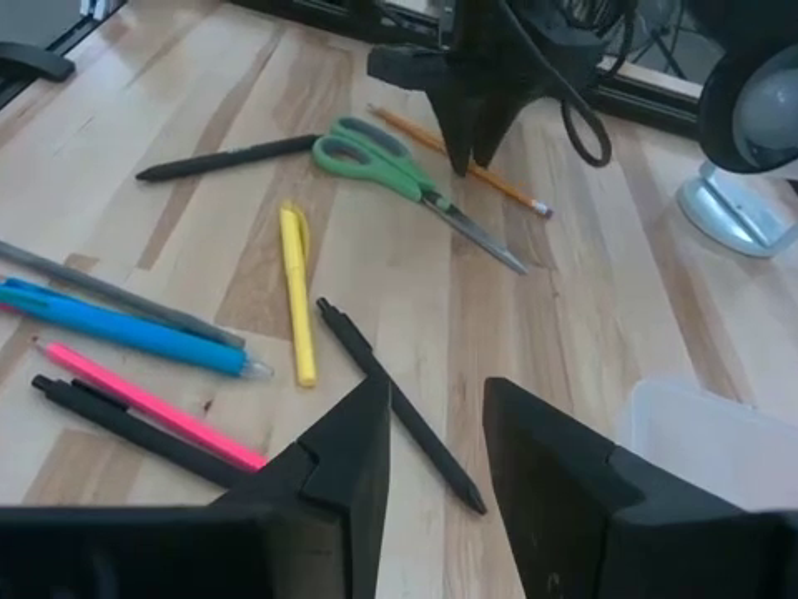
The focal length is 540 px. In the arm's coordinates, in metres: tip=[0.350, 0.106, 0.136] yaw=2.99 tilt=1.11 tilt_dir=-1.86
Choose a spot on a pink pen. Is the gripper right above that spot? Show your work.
Pink pen: pixel (173, 418)
Where the gripper would land: (315, 592)
Offset right in the image ≈ -0.073 m
Offset up in the image ≈ 0.067 m
Image right, in the arm's axes = (cos(yaw), sin(yaw)) = (cos(2.99), sin(2.99)) = (-0.989, 0.151)
Image up, in the arm's axes = (-sin(yaw), cos(yaw)) = (-0.151, -0.989)
Move = offset right · image right + offset up · image up = -0.073 · (-0.989, 0.151) + 0.067 · (-0.151, -0.989) = (0.062, -0.077) m
Goal = tip + move = (0.350, 0.106) + (0.062, -0.077) = (0.412, 0.029) m
Distance to move = √(0.062² + (-0.077)²) = 0.099 m
Lined up (within 0.02 m)? 0.099 ≥ 0.02, so no
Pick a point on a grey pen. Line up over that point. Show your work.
Grey pen: pixel (4, 250)
Where the gripper would land: (315, 592)
Offset right in the image ≈ -0.181 m
Offset up in the image ≈ 0.152 m
Image right, in the arm's axes = (cos(yaw), sin(yaw)) = (cos(2.99), sin(2.99)) = (-0.989, 0.151)
Image up, in the arm's axes = (-sin(yaw), cos(yaw)) = (-0.151, -0.989)
Move = offset right · image right + offset up · image up = -0.181 · (-0.989, 0.151) + 0.152 · (-0.151, -0.989) = (0.156, -0.178) m
Goal = tip + move = (0.350, 0.106) + (0.156, -0.178) = (0.506, -0.072) m
Distance to move = √(0.156² + (-0.178)²) = 0.237 m
Lined up before the move (within 0.02 m)? 0.237 ≥ 0.02, so no
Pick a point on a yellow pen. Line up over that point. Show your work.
Yellow pen: pixel (291, 217)
Where the gripper would land: (315, 592)
Offset right in the image ≈ -0.037 m
Offset up in the image ≈ 0.217 m
Image right, in the arm's axes = (cos(yaw), sin(yaw)) = (cos(2.99), sin(2.99)) = (-0.989, 0.151)
Image up, in the arm's axes = (-sin(yaw), cos(yaw)) = (-0.151, -0.989)
Move = offset right · image right + offset up · image up = -0.037 · (-0.989, 0.151) + 0.217 · (-0.151, -0.989) = (0.004, -0.220) m
Goal = tip + move = (0.350, 0.106) + (0.004, -0.220) = (0.354, -0.114) m
Distance to move = √(0.004² + (-0.220)²) = 0.220 m
Lined up before the move (within 0.02 m)? 0.220 ≥ 0.02, so no
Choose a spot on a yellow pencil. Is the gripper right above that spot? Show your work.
Yellow pencil: pixel (391, 117)
Where the gripper would land: (315, 592)
Offset right in the image ≈ 0.032 m
Offset up in the image ≈ 0.385 m
Image right, in the arm's axes = (cos(yaw), sin(yaw)) = (cos(2.99), sin(2.99)) = (-0.989, 0.151)
Image up, in the arm's axes = (-sin(yaw), cos(yaw)) = (-0.151, -0.989)
Move = offset right · image right + offset up · image up = 0.032 · (-0.989, 0.151) + 0.385 · (-0.151, -0.989) = (-0.090, -0.376) m
Goal = tip + move = (0.350, 0.106) + (-0.090, -0.376) = (0.260, -0.270) m
Distance to move = √((-0.090)² + (-0.376)²) = 0.387 m
Lined up (within 0.02 m)? 0.387 ≥ 0.02, so no
